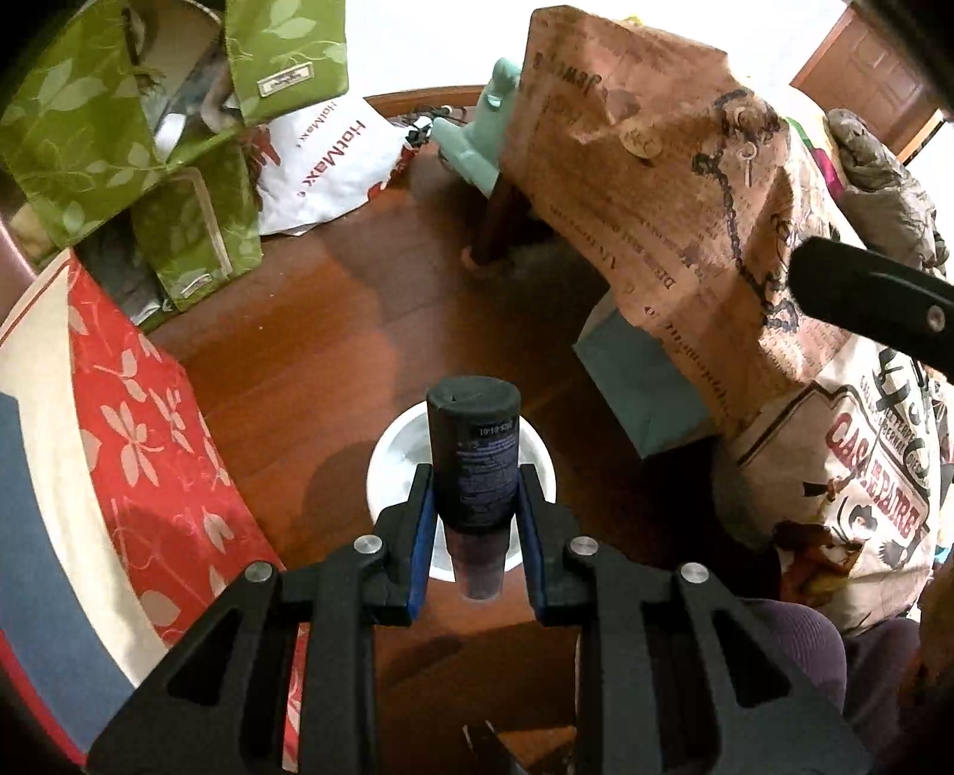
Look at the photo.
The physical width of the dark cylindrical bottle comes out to 1 inch.
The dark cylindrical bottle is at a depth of 4 inches.
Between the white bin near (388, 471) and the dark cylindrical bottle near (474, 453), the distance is 11 inches.
